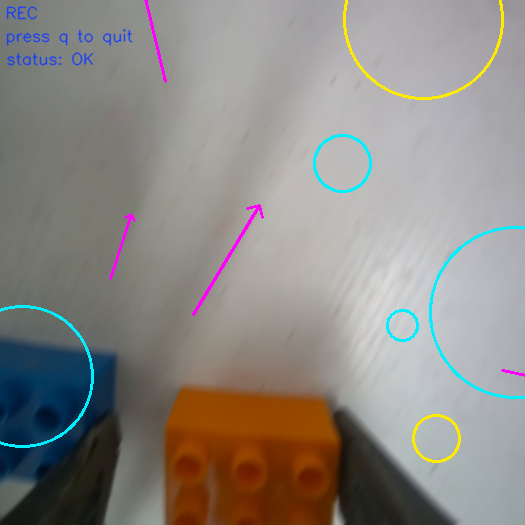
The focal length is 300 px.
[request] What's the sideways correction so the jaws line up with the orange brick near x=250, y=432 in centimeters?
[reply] right by 0.6 centimeters
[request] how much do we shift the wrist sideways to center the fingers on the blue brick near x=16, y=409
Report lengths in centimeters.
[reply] left by 5.9 centimeters
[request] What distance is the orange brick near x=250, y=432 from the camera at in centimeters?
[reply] 7.9 centimeters
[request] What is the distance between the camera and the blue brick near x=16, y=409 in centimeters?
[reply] 8.2 centimeters
